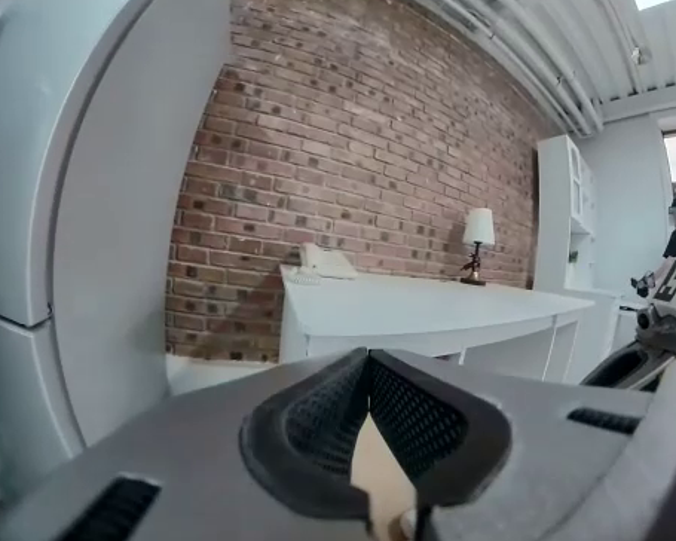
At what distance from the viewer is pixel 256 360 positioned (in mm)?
823

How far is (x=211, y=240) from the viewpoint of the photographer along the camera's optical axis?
722 mm

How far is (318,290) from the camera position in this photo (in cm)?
45.2

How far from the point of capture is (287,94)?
2.326ft

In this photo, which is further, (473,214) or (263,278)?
(473,214)

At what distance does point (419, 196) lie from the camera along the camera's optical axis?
3.137ft

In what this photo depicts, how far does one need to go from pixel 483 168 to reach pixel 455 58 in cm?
75.1

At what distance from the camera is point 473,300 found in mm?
560

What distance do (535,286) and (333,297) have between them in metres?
1.662

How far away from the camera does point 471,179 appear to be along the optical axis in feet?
3.450

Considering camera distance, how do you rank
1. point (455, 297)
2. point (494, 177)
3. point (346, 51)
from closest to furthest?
point (455, 297), point (346, 51), point (494, 177)

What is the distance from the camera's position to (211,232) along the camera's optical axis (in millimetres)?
717

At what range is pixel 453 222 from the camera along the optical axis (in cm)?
104.2

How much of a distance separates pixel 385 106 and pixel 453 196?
56.9cm

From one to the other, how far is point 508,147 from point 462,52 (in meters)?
0.734

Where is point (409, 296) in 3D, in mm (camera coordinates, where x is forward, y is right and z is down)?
(521, 169, 65)

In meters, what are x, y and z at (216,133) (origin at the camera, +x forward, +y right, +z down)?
(0.663, -0.443, -0.470)

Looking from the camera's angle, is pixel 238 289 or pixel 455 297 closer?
pixel 455 297

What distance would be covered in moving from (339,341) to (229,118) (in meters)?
0.828

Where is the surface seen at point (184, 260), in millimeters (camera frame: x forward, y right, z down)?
(702, -523, -22)

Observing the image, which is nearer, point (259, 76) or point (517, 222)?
point (259, 76)

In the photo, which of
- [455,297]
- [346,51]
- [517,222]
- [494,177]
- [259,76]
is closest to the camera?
[455,297]

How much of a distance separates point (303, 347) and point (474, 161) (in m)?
1.313
